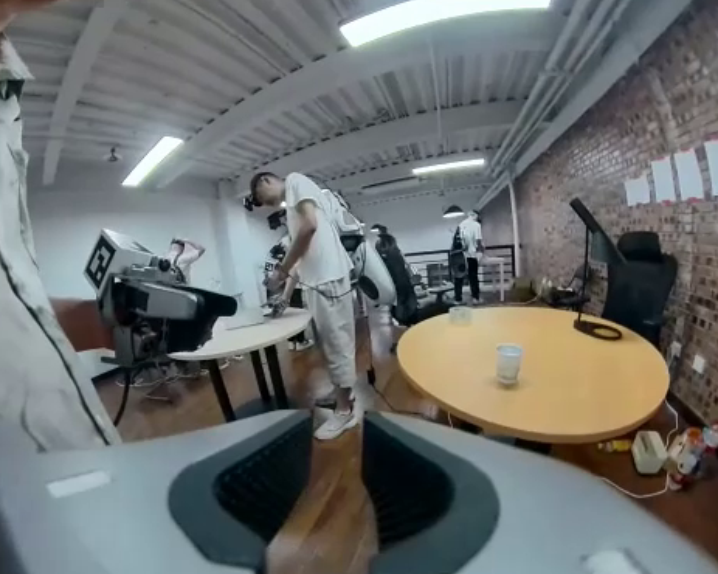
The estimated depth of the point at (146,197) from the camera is 2.60m.
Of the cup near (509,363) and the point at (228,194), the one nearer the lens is the cup near (509,363).
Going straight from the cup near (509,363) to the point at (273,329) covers 1.07m.
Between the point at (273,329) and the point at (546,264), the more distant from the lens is the point at (546,264).
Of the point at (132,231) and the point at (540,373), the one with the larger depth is the point at (132,231).
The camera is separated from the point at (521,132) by 2.52m.
